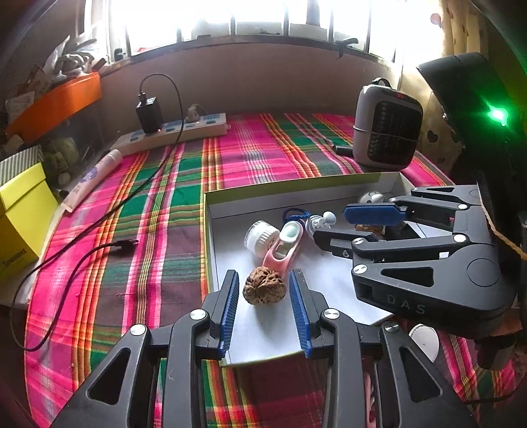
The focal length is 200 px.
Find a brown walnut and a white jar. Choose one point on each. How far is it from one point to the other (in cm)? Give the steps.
Brown walnut: at (263, 286), depth ≈ 12.4 cm
White jar: at (262, 233), depth ≈ 15.8 cm
Gap across the image ≈ 3.2 cm
Depth gap = 15.8 - 12.4 = 3.4 cm
Straight-line distance = sqrt(gap across the image^2 + depth gap^2) = sqrt(3.2^2 + 3.4^2) = 4.7 cm
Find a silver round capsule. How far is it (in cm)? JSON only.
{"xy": [315, 222], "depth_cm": 17.7}
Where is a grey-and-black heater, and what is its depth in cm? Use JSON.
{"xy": [386, 127], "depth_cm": 22.8}
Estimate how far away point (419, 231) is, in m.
0.192
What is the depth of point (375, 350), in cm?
5.9
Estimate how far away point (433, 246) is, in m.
0.072
